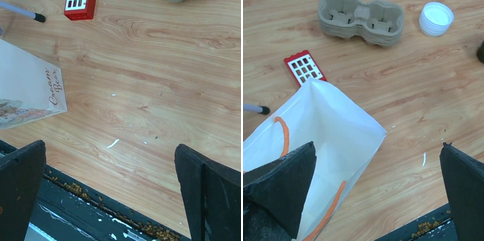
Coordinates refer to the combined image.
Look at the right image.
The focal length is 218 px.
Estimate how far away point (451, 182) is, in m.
0.127
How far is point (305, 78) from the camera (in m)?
0.508
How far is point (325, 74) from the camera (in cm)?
55.5
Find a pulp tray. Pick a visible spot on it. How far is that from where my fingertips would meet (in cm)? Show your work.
Where the fingertips would meet: pixel (377, 148), depth ≈ 14.9 cm
Pulp tray: pixel (361, 17), depth ≈ 53.4 cm
Forward = object depth - fingertip depth = 53.4 - 14.9 = 38.5 cm
Right of the fingertips ≈ -4.4 cm
Down from the fingertips ≈ -27.8 cm
Total distance = √(forward² + right² + down²) = √(38.5² + (-4.4)² + (-27.8)²) = 47.7 cm
